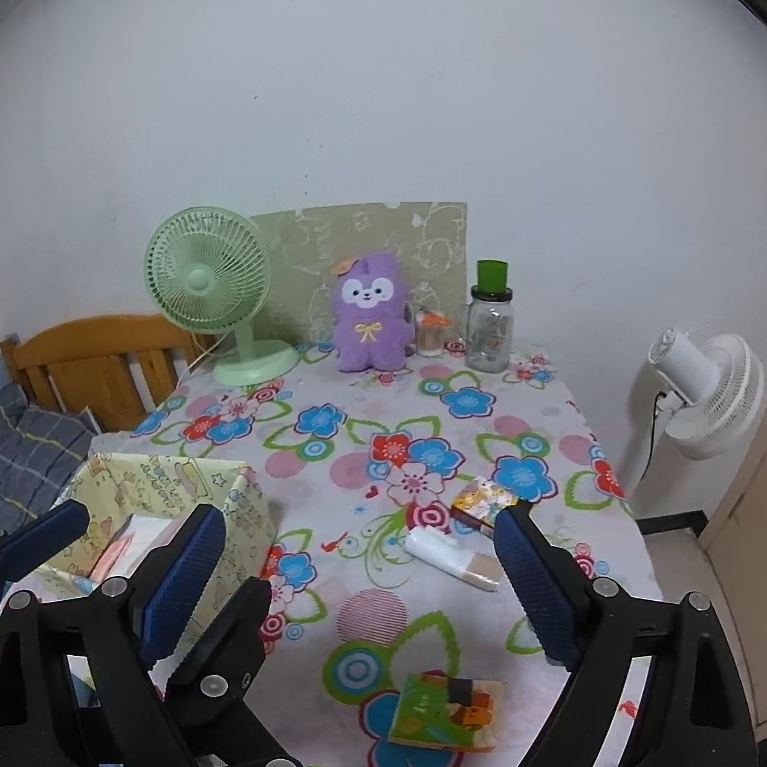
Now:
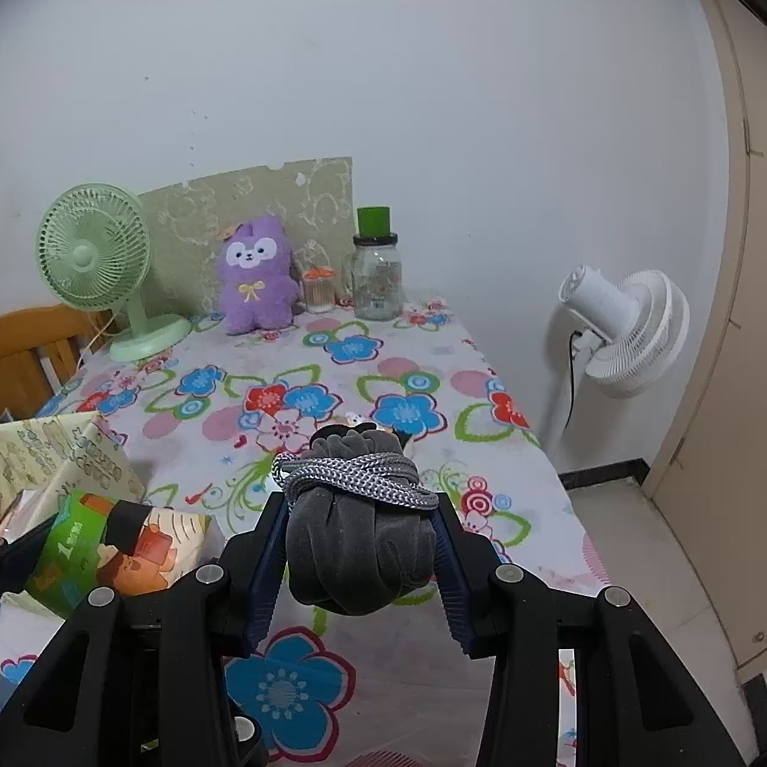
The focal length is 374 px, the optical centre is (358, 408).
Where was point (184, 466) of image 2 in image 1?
[315, 511]
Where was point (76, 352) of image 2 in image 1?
[170, 363]
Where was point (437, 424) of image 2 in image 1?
[550, 490]
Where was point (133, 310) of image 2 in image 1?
[241, 335]
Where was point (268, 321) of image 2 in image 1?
[383, 363]
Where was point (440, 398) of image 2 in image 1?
[551, 463]
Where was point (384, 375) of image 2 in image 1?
[500, 435]
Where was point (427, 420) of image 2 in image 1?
[540, 485]
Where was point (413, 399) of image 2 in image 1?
[527, 462]
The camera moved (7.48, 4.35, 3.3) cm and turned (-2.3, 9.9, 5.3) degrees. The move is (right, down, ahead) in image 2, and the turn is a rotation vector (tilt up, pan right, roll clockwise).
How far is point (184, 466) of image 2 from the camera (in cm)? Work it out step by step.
Same point in image 1: (315, 511)
Lens distortion: too large to triangulate
Depth by eye ≈ 34.8 cm
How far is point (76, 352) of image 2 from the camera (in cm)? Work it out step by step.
Same point in image 1: (170, 363)
Lens distortion: too large to triangulate
Depth by eye ≈ 72.7 cm
